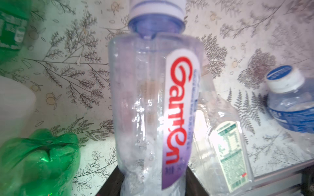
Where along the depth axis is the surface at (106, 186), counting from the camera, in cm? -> ~6.6 centimetres
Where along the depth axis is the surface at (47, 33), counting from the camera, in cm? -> ~12.4 centimetres
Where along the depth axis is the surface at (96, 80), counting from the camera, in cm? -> ~13.9 centimetres
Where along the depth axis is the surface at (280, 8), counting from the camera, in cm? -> ~17.2 centimetres
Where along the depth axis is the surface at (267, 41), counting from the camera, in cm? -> ~17.5 centimetres
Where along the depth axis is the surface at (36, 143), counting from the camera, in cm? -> ~10.2 centimetres
